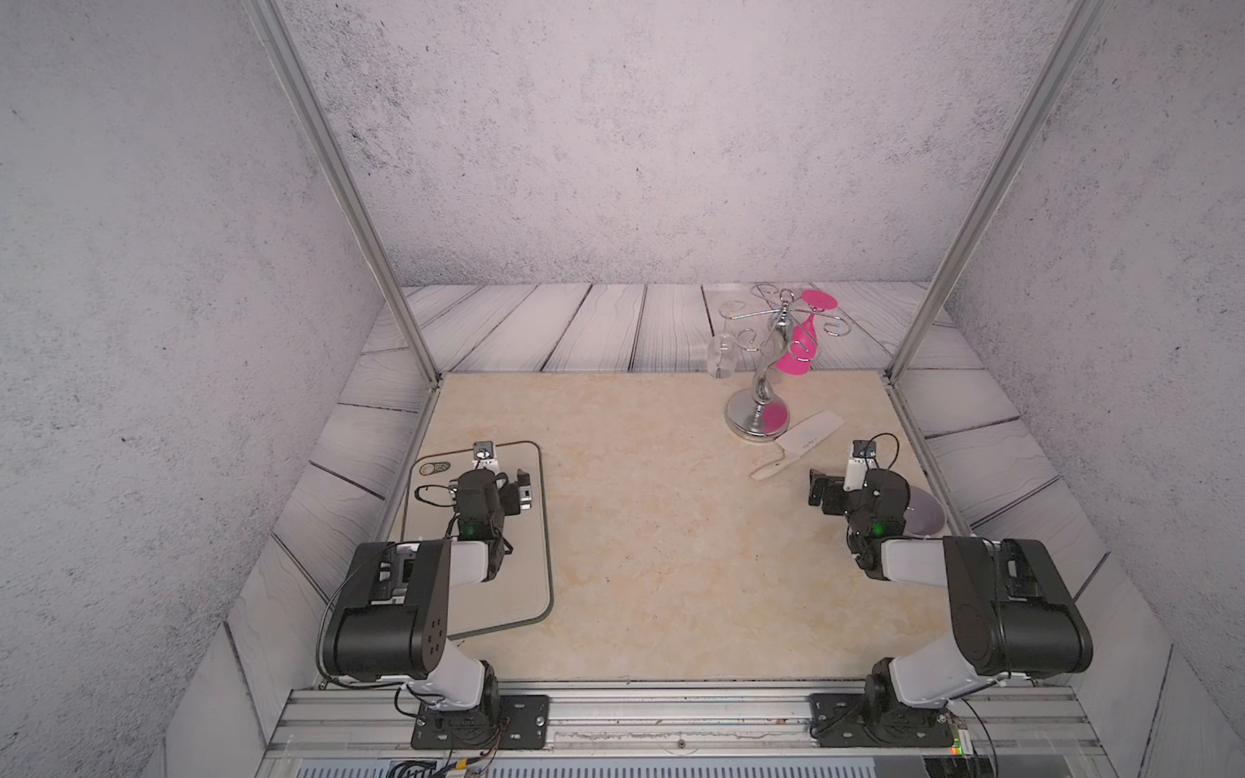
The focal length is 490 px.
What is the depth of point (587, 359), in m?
1.242
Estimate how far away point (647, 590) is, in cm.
88.7
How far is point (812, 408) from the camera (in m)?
1.168
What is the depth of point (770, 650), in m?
0.817
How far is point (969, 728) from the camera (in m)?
0.736
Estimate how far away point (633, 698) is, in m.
0.778
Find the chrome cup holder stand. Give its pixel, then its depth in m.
(758, 415), 1.131 m
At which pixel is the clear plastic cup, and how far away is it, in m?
(721, 354), 1.087 m
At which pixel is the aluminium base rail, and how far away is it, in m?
(1012, 719), 0.757 m
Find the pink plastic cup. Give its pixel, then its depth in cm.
(805, 341), 102.6 cm
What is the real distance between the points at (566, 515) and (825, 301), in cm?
68.6
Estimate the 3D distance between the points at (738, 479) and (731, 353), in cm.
26.9
